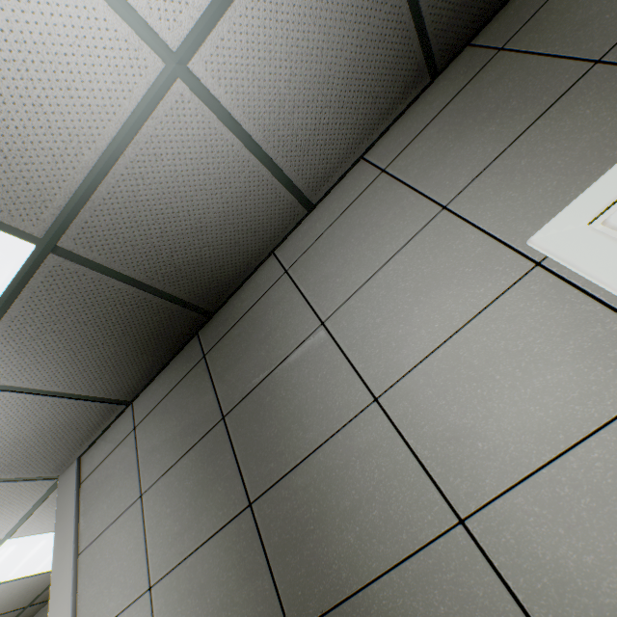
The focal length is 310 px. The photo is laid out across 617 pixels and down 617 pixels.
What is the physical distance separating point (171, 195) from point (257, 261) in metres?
0.67

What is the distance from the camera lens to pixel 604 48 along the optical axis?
130cm

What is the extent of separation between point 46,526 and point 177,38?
415 centimetres

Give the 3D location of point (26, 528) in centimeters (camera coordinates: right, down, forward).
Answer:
(-261, 204, 285)

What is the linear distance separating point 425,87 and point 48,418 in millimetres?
3227

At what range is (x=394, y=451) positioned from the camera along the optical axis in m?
1.21

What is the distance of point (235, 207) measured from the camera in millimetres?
1740

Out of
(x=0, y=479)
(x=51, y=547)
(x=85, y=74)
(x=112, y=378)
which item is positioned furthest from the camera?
(x=51, y=547)

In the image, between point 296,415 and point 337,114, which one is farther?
point 337,114

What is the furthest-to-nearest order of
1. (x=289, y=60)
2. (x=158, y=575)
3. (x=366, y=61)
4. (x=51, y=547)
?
(x=51, y=547) → (x=158, y=575) → (x=366, y=61) → (x=289, y=60)

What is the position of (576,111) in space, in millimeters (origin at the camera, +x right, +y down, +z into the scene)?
(1105, -814, 1274)

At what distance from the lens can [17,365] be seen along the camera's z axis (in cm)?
177

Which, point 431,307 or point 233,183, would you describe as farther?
point 233,183

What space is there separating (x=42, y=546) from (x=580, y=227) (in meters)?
5.05

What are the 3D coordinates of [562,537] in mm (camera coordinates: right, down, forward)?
(721, 650, 876)

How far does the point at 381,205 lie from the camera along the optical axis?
5.54ft

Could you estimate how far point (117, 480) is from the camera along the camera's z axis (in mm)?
2170

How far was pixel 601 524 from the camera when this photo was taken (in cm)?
84

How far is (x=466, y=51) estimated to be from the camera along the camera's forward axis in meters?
1.74

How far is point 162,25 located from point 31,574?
209 inches

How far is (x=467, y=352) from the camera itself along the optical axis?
119 cm

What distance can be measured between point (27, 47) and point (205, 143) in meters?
0.63

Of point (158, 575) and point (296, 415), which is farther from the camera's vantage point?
point (158, 575)
